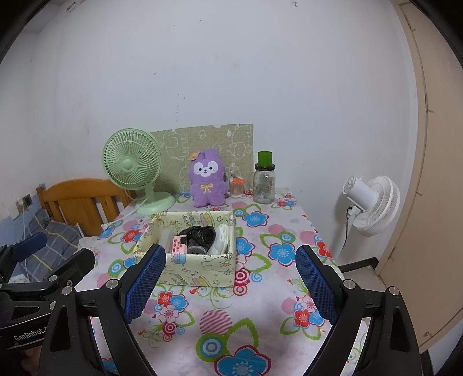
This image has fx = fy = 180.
Q1. A curtain drawn across the picture starting from the left side would cover which first, the green fan or the purple plush toy?
A1. the green fan

Q2. Suppose a toy car drives from the green fan straight to the photo's left side. Does it have to cross the middle of the photo?
A2. no

